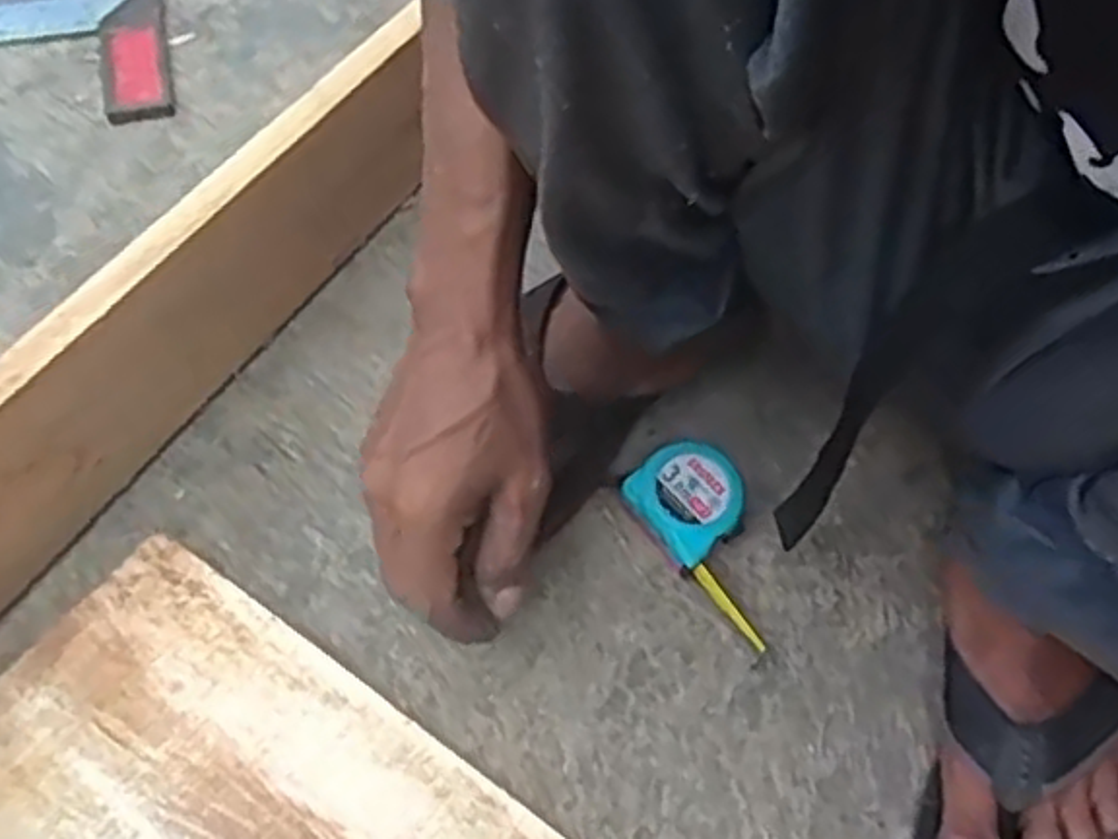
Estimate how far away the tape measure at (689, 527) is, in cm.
57.3
